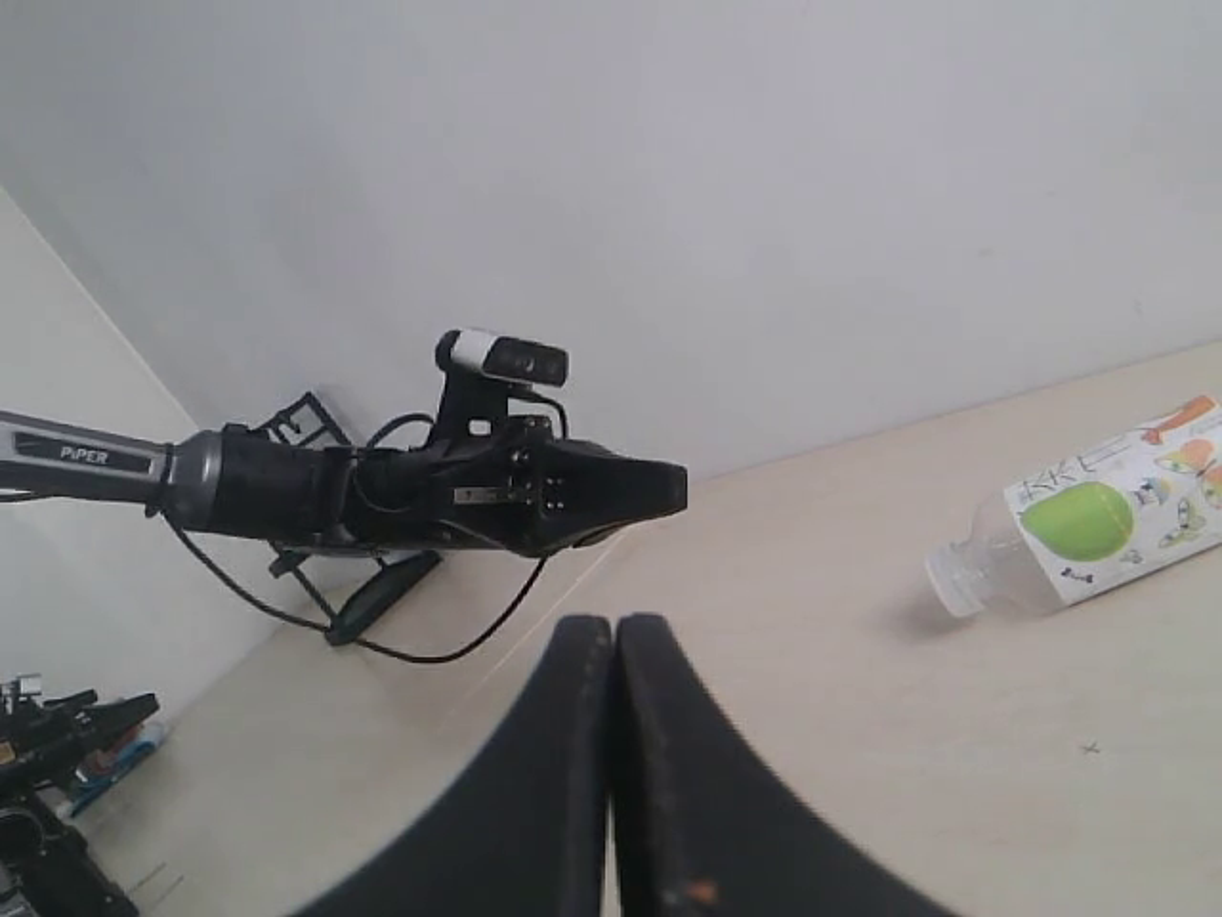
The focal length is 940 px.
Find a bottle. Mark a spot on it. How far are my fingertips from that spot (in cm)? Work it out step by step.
Where the fingertips would meet: pixel (604, 673), depth ≈ 12.0 cm
Bottle: pixel (1131, 505), depth ≈ 48.0 cm
Ahead = object depth − fingertip depth = 48.0 − 12.0 = 36.0 cm
Right of the fingertips ≈ 26.5 cm
Down from the fingertips ≈ 1.0 cm
Distance = √(ahead² + right² + down²) = √(36.0² + 26.5² + 1.0²) = 44.7 cm
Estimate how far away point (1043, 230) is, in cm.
71.1
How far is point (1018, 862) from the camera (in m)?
0.399
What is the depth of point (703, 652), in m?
0.744
